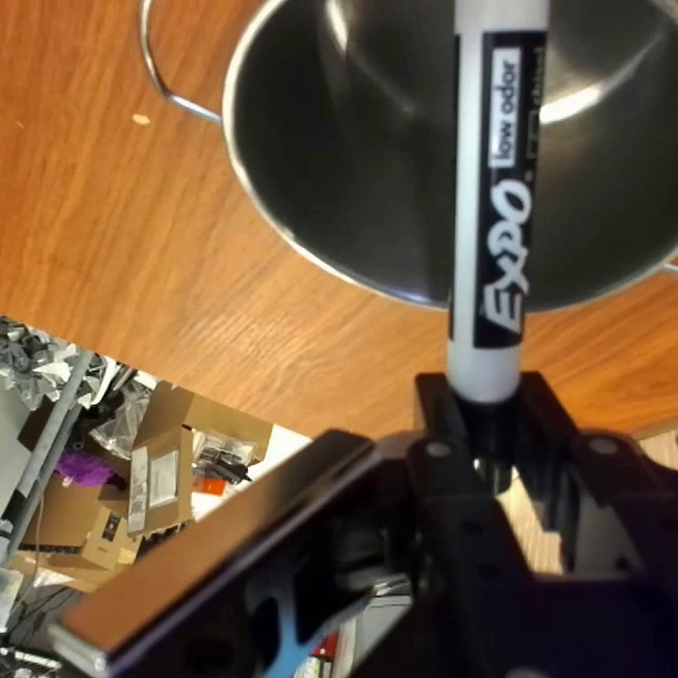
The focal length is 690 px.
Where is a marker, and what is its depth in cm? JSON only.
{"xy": [488, 78], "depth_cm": 12.6}
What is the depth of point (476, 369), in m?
0.151
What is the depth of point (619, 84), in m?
0.183
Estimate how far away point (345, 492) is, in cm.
11.5
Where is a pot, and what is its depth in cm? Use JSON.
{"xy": [337, 119], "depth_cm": 18.6}
